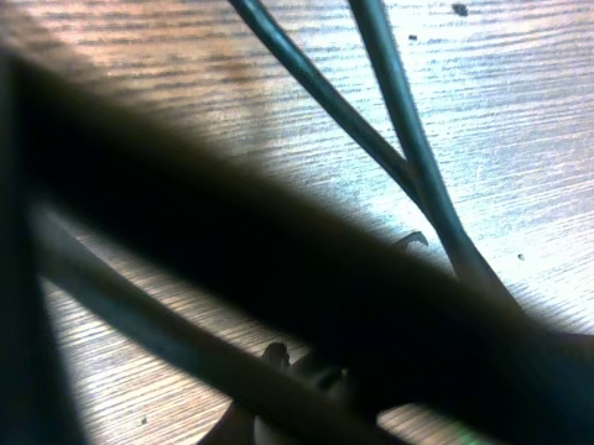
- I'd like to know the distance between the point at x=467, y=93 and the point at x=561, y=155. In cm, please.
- Roughly 7.6 cm.
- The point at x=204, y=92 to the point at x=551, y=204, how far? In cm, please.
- Roughly 18.1 cm.
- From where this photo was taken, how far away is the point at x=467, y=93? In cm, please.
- Roughly 14.6 cm.
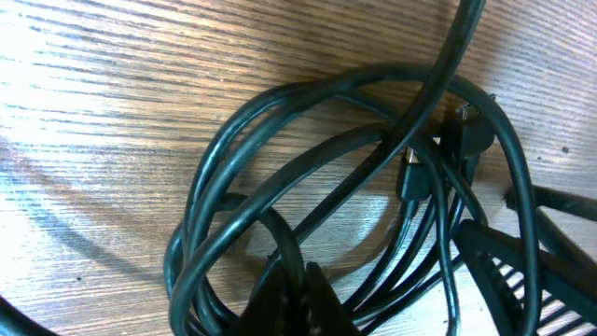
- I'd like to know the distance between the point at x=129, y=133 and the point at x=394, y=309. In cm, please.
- Roughly 16.1 cm.
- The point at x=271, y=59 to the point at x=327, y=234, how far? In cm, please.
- Roughly 8.4 cm.
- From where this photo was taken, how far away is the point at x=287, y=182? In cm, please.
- Roughly 9.0 cm.
